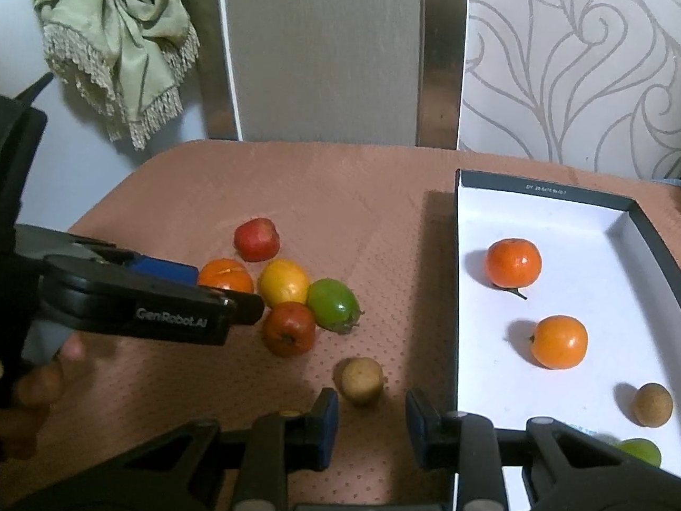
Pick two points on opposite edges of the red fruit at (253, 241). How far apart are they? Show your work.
Actual span ≈ 3.4 cm
Edges: (236, 249), (277, 232)
Span in the image = √((277 − 236)² + (249 − 232)²) = 44 px
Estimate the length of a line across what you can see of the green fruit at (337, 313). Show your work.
Actual span ≈ 3.7 cm
Edges: (319, 279), (348, 332)
Span in the image = √((348 − 319)² + (332 − 279)²) = 60 px
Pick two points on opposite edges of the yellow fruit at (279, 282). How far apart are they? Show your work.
Actual span ≈ 3.4 cm
Edges: (257, 285), (308, 279)
Span in the image = √((308 − 257)² + (285 − 279)²) = 51 px
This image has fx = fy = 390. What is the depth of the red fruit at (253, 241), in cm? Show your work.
Distance from the camera = focal length × actual span ÷ span in the image = 390 × 3.4 ÷ 44 = 30.1 cm
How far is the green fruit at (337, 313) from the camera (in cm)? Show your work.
Distance from the camera = focal length × actual span ÷ span in the image = 390 × 3.7 ÷ 60 = 24.1 cm
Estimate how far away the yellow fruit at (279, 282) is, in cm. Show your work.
Distance from the camera = focal length × actual span ÷ span in the image = 390 × 3.4 ÷ 51 = 26.0 cm
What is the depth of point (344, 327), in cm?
23.4
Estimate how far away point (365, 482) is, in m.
0.173
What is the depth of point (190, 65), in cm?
45.1
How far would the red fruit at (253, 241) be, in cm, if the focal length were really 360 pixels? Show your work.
Distance from the camera = focal length × actual span ÷ span in the image = 360 × 3.4 ÷ 44 = 27.8 cm
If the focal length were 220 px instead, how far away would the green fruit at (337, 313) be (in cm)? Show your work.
Distance from the camera = focal length × actual span ÷ span in the image = 220 × 3.7 ÷ 60 = 13.6 cm
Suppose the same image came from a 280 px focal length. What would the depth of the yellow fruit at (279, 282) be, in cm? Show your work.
Distance from the camera = focal length × actual span ÷ span in the image = 280 × 3.4 ÷ 51 = 18.7 cm
